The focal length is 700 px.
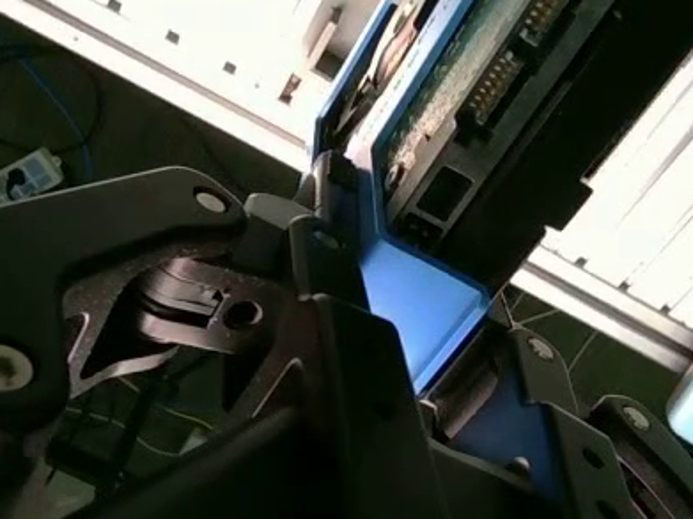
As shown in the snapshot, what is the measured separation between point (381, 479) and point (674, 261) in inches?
19.24

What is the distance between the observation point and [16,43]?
4.138 feet

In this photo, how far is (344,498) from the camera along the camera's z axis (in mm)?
70

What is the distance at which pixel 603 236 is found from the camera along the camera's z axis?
49.6cm

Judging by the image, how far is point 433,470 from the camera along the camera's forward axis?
79 millimetres

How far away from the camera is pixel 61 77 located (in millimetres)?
1289

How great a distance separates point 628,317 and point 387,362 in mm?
484

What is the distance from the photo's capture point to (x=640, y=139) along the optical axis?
46.2 cm

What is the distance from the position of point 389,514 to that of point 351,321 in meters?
0.03

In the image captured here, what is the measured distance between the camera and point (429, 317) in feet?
0.43

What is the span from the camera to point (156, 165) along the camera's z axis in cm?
136.7

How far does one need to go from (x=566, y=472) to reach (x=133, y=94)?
4.350 ft

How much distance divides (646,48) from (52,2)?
0.41m

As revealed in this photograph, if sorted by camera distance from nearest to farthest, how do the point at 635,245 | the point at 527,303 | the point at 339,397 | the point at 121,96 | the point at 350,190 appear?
the point at 339,397 → the point at 350,190 → the point at 635,245 → the point at 121,96 → the point at 527,303

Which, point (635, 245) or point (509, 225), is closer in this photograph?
point (509, 225)

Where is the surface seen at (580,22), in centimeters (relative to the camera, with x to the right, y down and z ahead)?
(3.7, -3.7, 11.1)

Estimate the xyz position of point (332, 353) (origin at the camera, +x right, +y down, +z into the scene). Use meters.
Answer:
(-0.002, 0.012, 0.088)

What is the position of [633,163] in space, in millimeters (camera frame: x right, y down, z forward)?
(191, -63, 470)

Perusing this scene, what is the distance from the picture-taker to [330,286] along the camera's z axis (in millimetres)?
106

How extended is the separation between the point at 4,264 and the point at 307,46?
0.39 m

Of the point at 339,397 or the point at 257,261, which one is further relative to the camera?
the point at 257,261

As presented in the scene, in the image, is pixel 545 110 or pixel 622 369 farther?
pixel 622 369

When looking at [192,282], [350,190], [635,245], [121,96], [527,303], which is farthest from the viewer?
[527,303]
